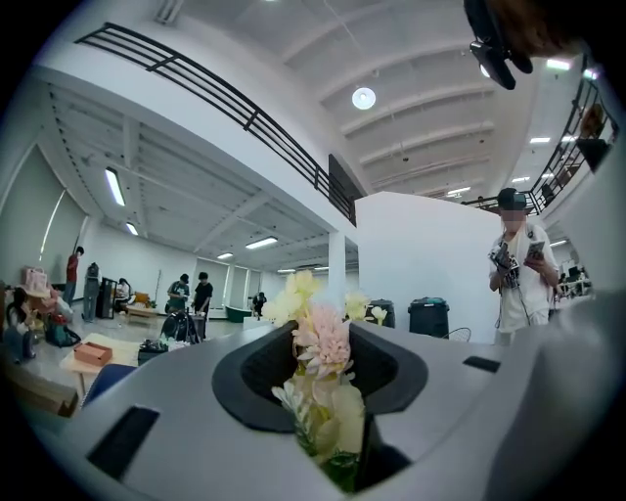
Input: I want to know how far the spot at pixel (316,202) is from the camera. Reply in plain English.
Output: The estimated depth of the spot at pixel (316,202) from the camera is 2.33 m.
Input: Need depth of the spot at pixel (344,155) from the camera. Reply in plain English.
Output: Looking through the camera, the spot at pixel (344,155) is about 4.02 m away.
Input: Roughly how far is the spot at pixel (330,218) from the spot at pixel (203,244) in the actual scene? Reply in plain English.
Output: The Euclidean distance from the spot at pixel (330,218) to the spot at pixel (203,244) measures 4.08 m.
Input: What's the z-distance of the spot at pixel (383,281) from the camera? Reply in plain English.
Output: Seen from the camera, the spot at pixel (383,281) lies at a depth of 2.93 m.
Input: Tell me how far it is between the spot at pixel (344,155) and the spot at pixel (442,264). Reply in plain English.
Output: The Euclidean distance from the spot at pixel (344,155) to the spot at pixel (442,264) measures 3.91 m.
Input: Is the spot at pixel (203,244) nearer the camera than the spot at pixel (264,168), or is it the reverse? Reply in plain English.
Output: The nearer to the camera, of the spot at pixel (203,244) and the spot at pixel (264,168), is the spot at pixel (264,168).
